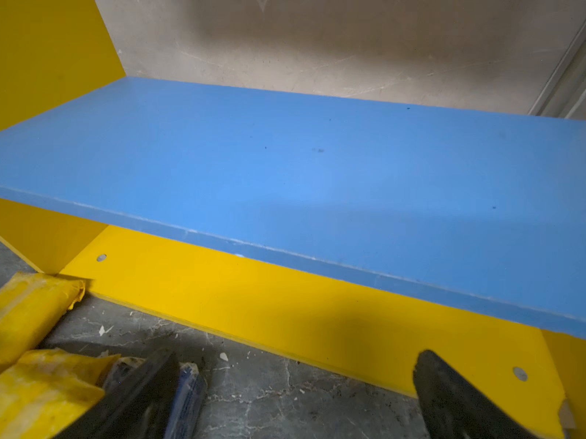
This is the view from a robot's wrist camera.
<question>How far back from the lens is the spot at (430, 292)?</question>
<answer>11.1 cm.</answer>
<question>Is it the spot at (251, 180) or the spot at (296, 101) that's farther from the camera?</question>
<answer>The spot at (296, 101).</answer>
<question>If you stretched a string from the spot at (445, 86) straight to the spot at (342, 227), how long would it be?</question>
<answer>39.3 cm.</answer>
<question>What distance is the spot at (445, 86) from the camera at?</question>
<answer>38.9 cm.</answer>
